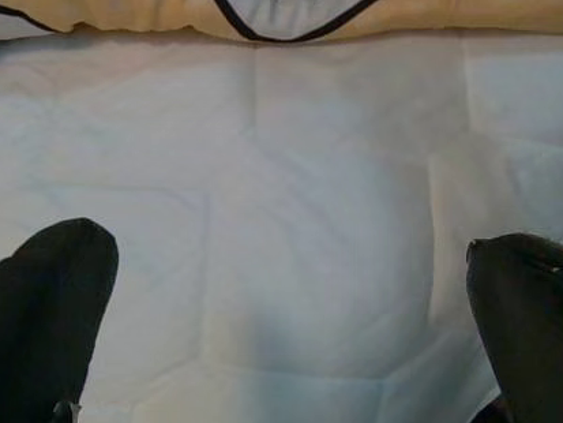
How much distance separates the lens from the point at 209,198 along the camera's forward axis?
272 millimetres

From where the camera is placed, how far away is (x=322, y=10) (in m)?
0.303

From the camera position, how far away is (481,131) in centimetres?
30.3

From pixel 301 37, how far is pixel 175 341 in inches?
6.86

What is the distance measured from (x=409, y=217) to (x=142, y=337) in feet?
0.459

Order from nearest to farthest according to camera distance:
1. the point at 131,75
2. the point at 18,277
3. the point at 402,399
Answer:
the point at 18,277, the point at 402,399, the point at 131,75

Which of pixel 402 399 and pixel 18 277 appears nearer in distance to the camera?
pixel 18 277

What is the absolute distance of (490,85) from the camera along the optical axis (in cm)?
31.2

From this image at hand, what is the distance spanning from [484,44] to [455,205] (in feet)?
0.326

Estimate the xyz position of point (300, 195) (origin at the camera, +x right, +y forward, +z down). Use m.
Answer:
(0.009, 0.275, -0.008)

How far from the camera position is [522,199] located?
0.303m

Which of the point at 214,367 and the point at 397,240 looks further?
the point at 397,240

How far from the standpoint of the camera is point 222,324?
0.248 m

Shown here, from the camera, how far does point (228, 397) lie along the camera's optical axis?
23.8 cm

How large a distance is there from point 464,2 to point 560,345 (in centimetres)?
27.2

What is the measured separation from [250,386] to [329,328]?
44mm

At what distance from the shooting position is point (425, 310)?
10.83 inches

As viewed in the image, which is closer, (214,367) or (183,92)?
(214,367)

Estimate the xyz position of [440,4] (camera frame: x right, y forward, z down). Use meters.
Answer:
(0.086, 0.307, -0.112)

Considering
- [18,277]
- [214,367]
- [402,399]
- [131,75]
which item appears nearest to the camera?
[18,277]

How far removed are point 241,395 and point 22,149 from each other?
0.171 m

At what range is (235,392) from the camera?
23.9 centimetres

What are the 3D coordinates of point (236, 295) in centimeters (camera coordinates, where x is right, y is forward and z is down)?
(-2.1, 25.3, 3.8)
